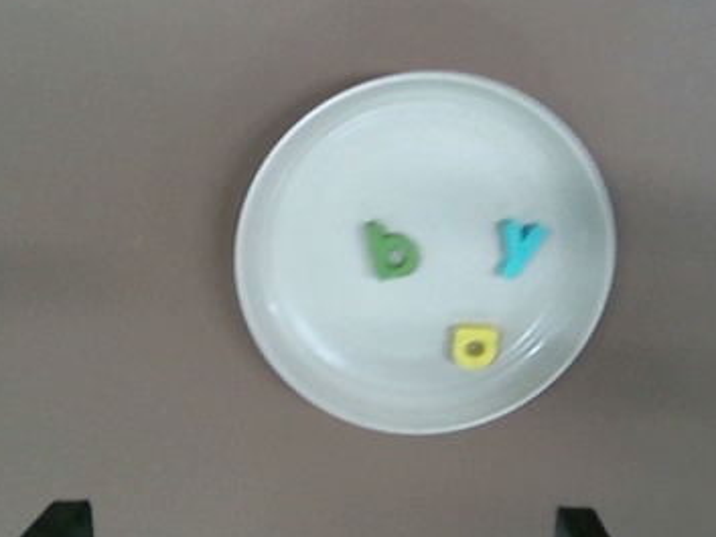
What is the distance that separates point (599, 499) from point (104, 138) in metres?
0.361

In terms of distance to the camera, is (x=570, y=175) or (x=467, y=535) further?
(x=467, y=535)

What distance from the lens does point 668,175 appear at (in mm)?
424

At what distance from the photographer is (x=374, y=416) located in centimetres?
44.6

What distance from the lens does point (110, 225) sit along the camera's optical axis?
0.431 m

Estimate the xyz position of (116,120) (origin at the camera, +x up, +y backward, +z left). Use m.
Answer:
(0.078, -0.413, 0.126)

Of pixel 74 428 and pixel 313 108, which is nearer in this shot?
pixel 313 108

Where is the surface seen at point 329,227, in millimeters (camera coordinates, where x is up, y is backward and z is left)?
(22, -427, 15)

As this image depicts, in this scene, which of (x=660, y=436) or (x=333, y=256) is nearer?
(x=333, y=256)

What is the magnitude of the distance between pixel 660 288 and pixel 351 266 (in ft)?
0.580

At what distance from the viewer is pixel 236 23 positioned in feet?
1.305

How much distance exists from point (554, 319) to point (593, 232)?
54 mm

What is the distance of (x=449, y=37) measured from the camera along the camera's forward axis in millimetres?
401

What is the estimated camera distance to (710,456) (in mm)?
478

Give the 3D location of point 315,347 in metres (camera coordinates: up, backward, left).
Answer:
(-0.044, -0.444, 0.023)

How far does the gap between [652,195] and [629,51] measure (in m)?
0.080

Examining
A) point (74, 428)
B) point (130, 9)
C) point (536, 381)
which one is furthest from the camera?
point (74, 428)

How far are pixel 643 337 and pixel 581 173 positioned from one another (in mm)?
114

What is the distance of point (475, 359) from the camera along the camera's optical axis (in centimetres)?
44.7

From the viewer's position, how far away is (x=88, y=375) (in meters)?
0.458

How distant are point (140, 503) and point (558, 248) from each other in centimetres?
29.2

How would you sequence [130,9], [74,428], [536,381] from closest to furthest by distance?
[130,9]
[536,381]
[74,428]

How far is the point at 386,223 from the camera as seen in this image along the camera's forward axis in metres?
0.427
